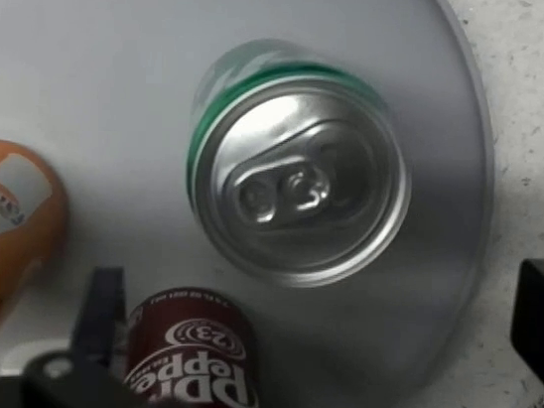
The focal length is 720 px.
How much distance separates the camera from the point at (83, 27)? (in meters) 0.265
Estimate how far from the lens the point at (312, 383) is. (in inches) 12.3
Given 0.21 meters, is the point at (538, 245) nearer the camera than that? no
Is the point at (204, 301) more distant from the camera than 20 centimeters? yes
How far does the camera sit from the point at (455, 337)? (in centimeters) 31.7
